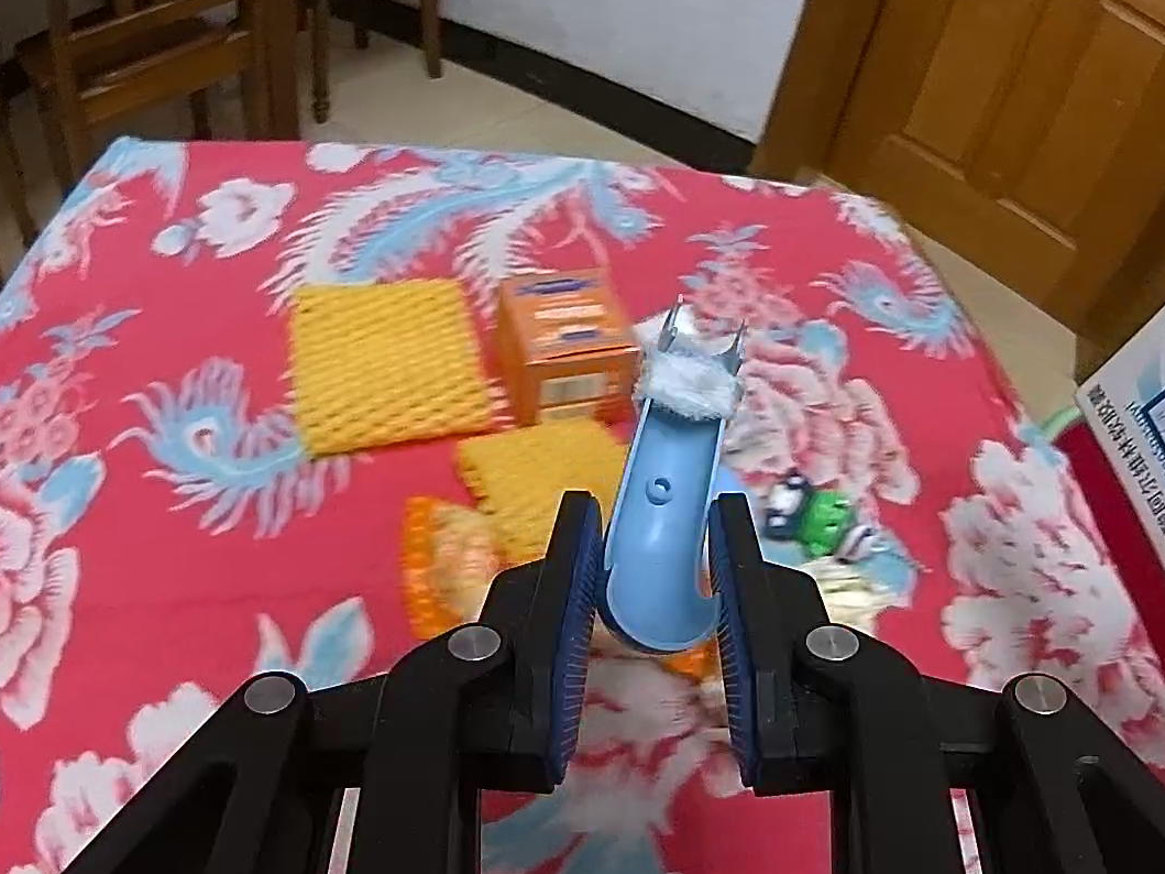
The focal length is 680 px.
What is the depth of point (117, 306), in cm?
25.4
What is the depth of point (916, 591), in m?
0.24
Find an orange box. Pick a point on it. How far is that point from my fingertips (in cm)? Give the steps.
Where the fingertips would meet: pixel (659, 515), depth ≈ 13.1 cm
Orange box: pixel (568, 351), depth ≈ 24.0 cm
Ahead = object depth - fingertip depth = 24.0 - 13.1 = 10.9 cm
Right of the fingertips ≈ -3.3 cm
Down from the fingertips ≈ -3.0 cm
Total distance = √(ahead² + right² + down²) = √(10.9² + (-3.3)² + (-3.0)²) = 11.8 cm
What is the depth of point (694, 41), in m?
1.43
